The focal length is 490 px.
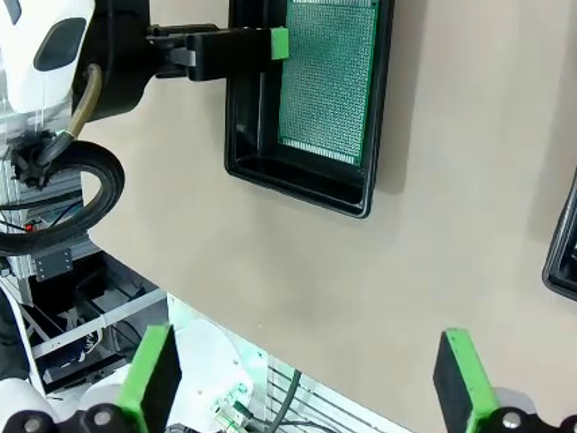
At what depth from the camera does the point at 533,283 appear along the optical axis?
0.937 ft

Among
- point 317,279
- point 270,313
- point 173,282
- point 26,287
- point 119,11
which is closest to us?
point 119,11

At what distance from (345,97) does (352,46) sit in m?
0.04

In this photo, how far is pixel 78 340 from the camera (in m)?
2.21

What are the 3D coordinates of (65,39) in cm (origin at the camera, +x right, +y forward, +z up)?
(-10.6, 20.1, 8.3)

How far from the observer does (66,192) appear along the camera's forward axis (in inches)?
61.99

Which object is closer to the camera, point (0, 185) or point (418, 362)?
point (418, 362)

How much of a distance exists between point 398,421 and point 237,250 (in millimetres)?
221

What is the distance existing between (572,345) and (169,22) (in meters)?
0.45

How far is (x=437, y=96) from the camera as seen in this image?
11.64 inches

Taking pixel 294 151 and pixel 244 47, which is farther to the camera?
pixel 294 151

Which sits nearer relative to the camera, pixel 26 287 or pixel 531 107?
pixel 531 107

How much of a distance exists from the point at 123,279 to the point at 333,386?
2413mm

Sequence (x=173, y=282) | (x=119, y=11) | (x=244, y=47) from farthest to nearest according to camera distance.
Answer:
(x=173, y=282) → (x=244, y=47) → (x=119, y=11)

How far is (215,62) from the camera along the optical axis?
0.27m

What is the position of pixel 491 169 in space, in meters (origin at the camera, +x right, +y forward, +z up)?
(0.128, 0.285, 0.029)

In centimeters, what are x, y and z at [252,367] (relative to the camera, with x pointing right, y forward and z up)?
(-5.6, 72.4, -23.5)

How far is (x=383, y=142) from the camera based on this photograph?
0.33 meters

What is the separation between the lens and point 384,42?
28.2 centimetres

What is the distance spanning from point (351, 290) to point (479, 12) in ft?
0.77

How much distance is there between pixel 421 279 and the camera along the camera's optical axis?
0.34 meters

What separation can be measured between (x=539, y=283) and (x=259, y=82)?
26.2 cm

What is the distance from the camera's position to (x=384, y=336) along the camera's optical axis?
378 mm
